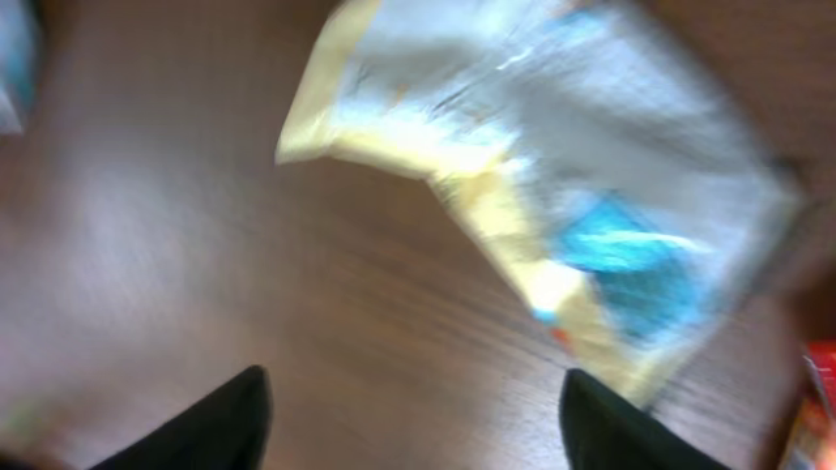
Distance from the end of the fingers to the snack bag seen at (529, 102), please.
[1] 15.8cm
[2] 34.6cm
Answer:
[1] 15.8cm
